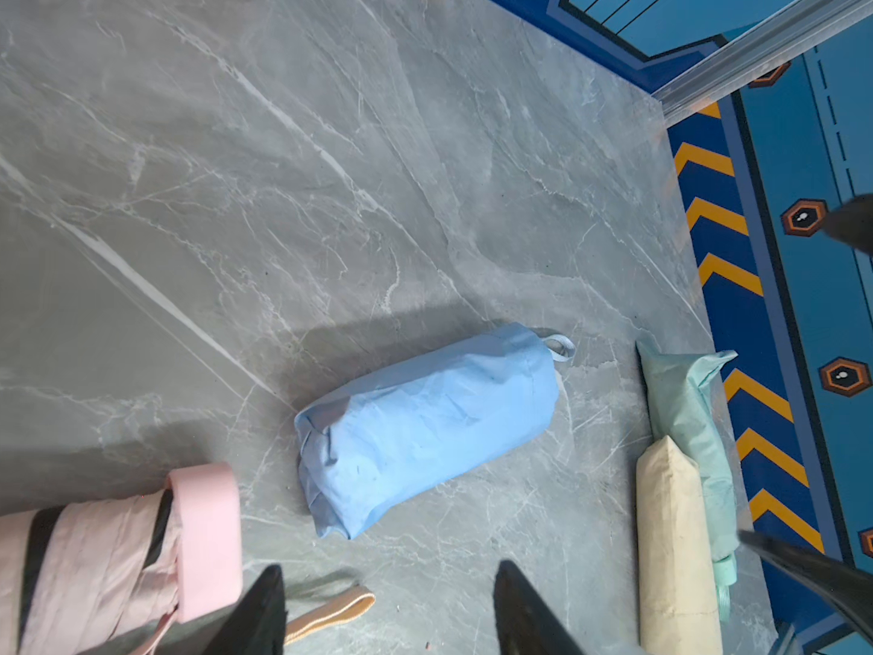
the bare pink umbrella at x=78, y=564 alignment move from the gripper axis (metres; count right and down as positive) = [-0.100, 0.025]
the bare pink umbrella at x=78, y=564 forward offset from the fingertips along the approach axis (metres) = 0.025
